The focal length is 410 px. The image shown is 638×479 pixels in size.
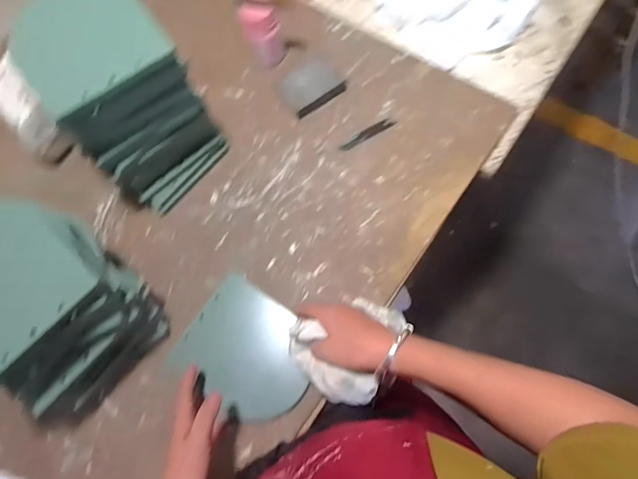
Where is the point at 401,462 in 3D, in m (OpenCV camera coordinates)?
(0.057, 0.154, 0.282)

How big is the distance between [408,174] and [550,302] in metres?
1.069

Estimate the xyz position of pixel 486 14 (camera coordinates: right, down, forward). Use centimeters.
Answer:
(28.4, -38.0, 69.1)

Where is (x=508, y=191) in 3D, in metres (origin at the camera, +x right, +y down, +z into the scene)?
(0.688, -0.173, 1.488)

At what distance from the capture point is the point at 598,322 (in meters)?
1.334

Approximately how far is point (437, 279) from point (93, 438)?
4.271 ft

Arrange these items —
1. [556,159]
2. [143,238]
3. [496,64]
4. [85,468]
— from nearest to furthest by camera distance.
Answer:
[85,468] < [143,238] < [496,64] < [556,159]

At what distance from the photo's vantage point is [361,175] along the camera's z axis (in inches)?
24.39

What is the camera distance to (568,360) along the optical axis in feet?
4.445

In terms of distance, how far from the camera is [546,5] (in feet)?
2.389

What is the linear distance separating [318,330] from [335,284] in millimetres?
121

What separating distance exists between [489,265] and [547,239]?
0.692 feet

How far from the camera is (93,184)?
663mm

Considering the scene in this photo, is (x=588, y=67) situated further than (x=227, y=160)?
Yes

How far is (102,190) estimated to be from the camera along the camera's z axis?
0.655 metres

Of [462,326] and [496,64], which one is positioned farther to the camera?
[462,326]

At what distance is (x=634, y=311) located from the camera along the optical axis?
1297 mm

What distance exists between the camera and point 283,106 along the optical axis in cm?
65.9

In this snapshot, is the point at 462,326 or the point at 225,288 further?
the point at 462,326

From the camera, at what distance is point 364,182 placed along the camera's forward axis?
615 mm

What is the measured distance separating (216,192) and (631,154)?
5.703ft

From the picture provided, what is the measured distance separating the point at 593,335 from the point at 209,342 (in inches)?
52.09

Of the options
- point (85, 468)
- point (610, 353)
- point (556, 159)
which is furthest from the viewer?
point (556, 159)
